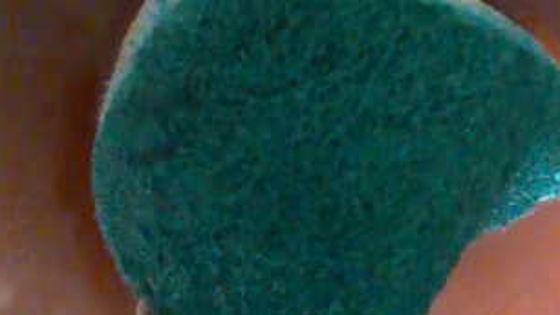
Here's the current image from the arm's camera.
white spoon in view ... No.
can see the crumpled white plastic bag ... No.
